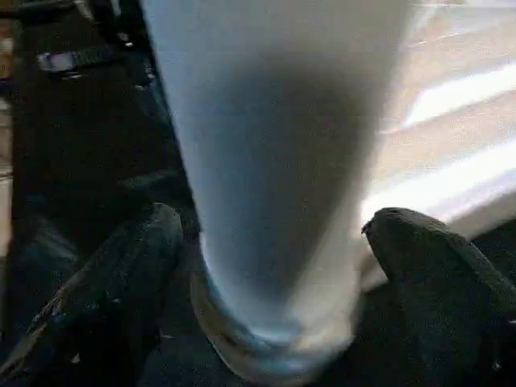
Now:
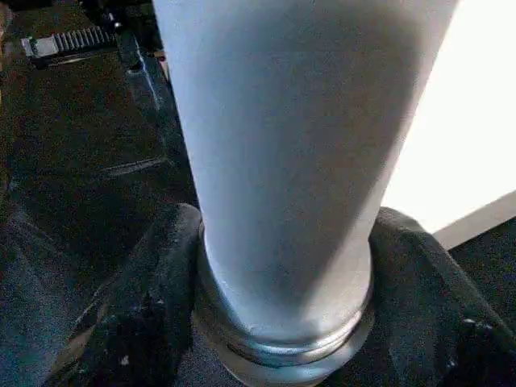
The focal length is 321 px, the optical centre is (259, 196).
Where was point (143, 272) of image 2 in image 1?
on the gripper
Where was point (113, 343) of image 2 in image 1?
on the gripper
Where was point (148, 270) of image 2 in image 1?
on the gripper
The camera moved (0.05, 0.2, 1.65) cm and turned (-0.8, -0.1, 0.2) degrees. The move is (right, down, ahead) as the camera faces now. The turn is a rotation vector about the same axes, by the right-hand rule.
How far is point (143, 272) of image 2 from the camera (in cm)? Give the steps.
Match in image 1: it moves with the camera, so can't triangulate
Depth ≈ 7.0 cm
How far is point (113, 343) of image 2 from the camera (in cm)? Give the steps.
Match in image 1: it moves with the camera, so can't triangulate
Depth ≈ 5.6 cm
